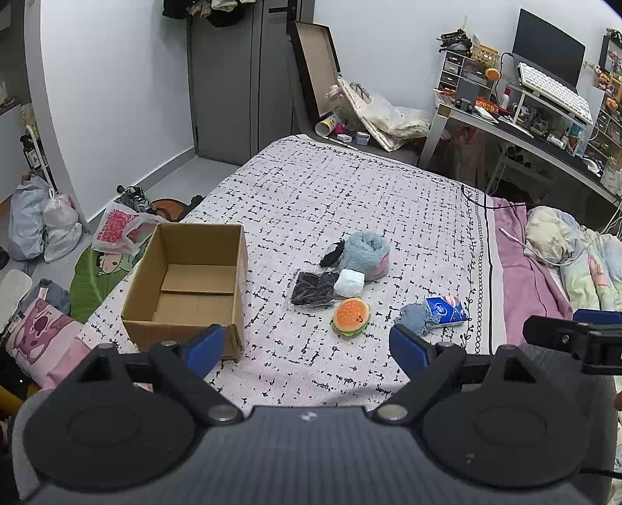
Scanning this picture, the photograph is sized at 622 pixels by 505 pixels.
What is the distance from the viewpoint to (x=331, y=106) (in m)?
1.060

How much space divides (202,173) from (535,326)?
1.776m

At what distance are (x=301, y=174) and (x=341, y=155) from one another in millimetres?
183

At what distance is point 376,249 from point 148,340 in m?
0.386

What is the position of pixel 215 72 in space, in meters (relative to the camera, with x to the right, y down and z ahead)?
(-0.531, -1.068, 1.344)

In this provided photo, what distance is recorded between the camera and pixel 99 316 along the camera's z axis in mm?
397

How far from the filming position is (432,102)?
3.454 ft

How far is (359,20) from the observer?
934mm

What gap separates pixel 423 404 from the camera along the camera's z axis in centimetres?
6.2

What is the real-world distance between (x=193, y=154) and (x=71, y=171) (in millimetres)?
905

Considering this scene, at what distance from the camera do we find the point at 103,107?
970 mm

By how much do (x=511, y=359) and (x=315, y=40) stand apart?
4.156ft

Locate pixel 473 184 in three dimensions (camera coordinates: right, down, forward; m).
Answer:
(0.707, -0.321, 1.066)

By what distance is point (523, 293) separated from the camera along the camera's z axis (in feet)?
1.644

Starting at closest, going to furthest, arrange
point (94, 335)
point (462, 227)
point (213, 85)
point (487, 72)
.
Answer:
1. point (94, 335)
2. point (462, 227)
3. point (487, 72)
4. point (213, 85)

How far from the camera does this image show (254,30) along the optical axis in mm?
1109

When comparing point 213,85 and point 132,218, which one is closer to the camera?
point 132,218

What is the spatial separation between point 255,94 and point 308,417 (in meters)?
1.631

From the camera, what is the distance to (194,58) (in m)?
1.310

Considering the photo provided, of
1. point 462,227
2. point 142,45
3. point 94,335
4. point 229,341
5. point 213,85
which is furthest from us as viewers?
point 213,85

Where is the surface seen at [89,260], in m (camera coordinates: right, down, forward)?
(-0.996, 0.001, 1.050)

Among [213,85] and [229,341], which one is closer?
[229,341]
